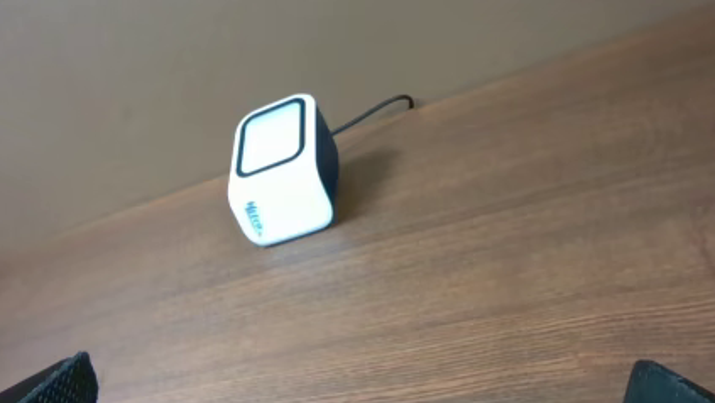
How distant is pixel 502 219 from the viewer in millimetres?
393

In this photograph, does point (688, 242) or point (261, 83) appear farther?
point (261, 83)

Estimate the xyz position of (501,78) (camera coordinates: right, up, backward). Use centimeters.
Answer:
(15.3, 13.1, -58.0)

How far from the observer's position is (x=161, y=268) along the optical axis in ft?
1.861

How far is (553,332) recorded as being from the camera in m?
0.296

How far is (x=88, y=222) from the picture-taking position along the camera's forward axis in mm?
786

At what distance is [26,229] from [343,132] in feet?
1.731

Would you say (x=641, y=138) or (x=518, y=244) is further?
(x=641, y=138)

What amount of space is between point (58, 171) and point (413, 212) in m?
0.549

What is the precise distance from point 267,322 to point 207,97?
0.341m

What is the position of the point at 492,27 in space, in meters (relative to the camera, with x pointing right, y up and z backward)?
(0.140, 0.180, -0.562)

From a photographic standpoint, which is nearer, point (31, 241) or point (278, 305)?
point (278, 305)

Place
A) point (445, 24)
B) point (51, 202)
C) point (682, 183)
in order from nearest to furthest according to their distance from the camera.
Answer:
point (682, 183) → point (445, 24) → point (51, 202)

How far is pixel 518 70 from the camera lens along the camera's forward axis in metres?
0.582

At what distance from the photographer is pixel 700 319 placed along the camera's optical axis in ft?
0.868

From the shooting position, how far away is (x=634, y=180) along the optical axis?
0.365 m

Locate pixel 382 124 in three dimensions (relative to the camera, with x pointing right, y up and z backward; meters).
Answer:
(0.029, 0.087, -0.618)

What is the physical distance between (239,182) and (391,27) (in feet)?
0.771

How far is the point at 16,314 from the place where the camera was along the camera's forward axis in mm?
634

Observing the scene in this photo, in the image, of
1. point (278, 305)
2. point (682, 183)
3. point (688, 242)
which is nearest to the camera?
point (688, 242)

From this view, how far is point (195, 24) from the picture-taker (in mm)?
603

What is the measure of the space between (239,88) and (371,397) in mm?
432

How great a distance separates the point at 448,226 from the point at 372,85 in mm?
257
